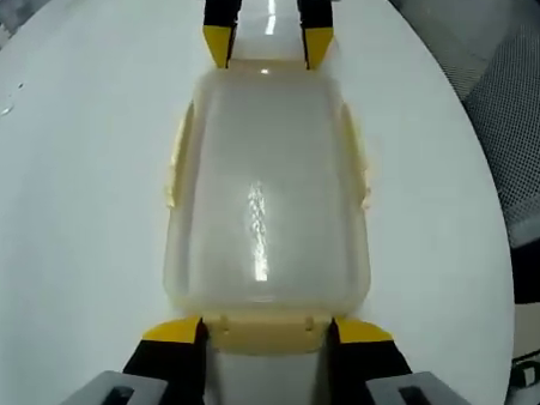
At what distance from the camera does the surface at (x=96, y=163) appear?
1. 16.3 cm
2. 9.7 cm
1
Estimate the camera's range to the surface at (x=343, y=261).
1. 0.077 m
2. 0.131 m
2
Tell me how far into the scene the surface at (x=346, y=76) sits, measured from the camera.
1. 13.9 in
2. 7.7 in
2
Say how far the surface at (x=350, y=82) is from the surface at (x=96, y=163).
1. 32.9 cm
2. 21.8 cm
2
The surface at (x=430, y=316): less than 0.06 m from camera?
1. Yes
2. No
2
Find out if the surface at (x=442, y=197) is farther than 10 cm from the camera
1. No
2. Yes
2
